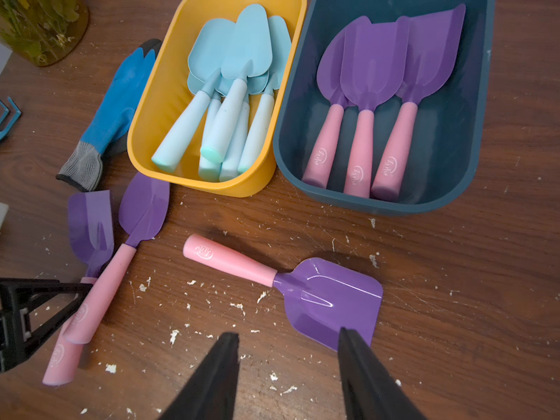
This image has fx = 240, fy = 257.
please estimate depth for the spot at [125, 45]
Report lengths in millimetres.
I'd estimate 425 millimetres.

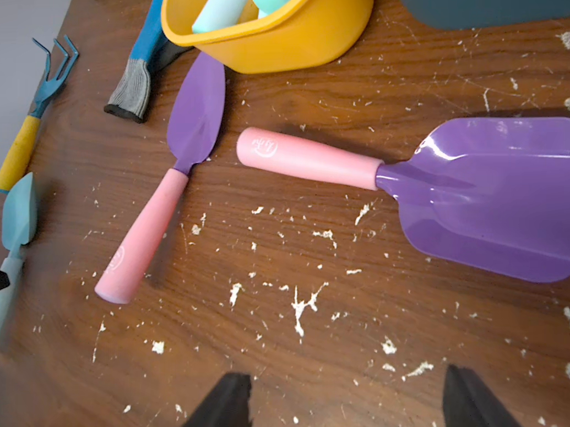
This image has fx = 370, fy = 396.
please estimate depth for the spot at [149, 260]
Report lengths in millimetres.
I'd estimate 317 millimetres.

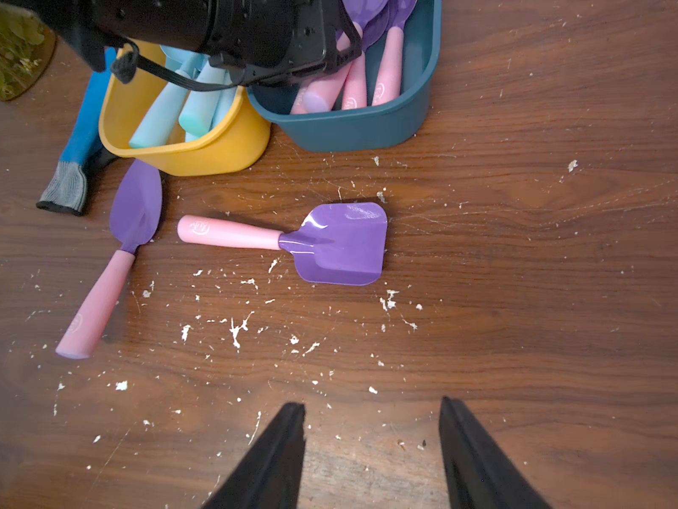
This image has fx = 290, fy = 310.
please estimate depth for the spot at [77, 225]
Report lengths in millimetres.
I'd estimate 398 millimetres.

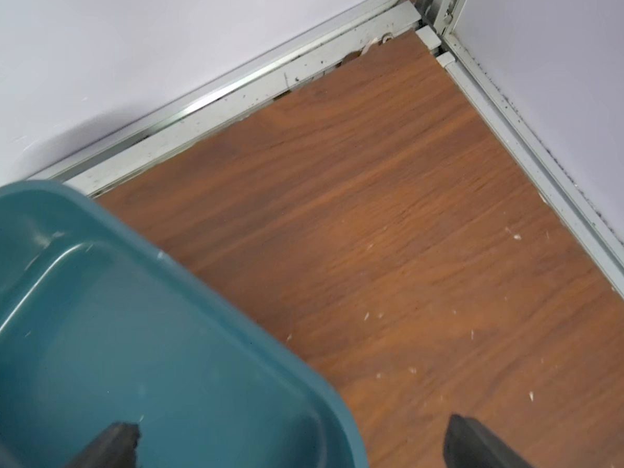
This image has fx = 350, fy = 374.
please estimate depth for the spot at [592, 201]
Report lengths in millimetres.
I'd estimate 279 millimetres.

